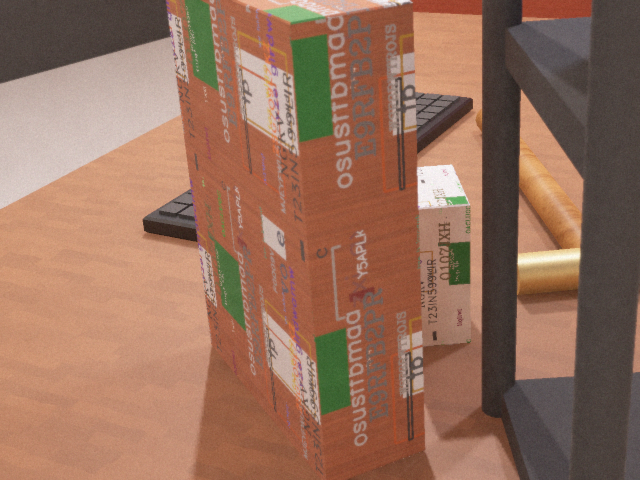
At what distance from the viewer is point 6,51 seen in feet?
11.74

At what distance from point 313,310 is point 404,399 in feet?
0.25

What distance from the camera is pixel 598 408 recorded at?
1.011 feet

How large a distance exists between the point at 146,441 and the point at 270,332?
93 mm

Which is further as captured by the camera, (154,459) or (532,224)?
(532,224)

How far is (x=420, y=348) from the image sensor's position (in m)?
0.48

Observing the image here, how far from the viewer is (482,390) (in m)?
0.53

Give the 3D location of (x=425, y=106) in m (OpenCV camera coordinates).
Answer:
(0.101, -0.128, 0.959)

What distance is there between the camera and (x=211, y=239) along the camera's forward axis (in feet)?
1.83

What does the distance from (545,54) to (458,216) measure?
17.6cm

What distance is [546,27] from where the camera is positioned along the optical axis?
43.4cm

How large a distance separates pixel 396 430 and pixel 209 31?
21.3 cm

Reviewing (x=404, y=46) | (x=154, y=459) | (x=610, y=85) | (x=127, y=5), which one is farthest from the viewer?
(x=127, y=5)

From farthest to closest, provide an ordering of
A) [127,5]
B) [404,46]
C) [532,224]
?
[127,5] > [532,224] > [404,46]

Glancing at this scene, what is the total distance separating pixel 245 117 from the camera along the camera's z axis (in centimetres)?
45.9

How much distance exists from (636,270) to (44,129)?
2955 mm

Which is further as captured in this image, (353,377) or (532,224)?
(532,224)

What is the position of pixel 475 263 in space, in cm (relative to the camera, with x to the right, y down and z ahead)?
(10.7, 1.6, 69.0)

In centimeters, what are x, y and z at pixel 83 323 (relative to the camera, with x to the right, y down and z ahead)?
(-15.4, 5.4, 65.0)

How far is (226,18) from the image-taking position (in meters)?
0.45

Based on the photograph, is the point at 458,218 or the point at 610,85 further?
the point at 458,218

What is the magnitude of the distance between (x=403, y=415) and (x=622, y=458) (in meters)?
0.18

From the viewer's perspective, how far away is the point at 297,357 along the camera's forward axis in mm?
476
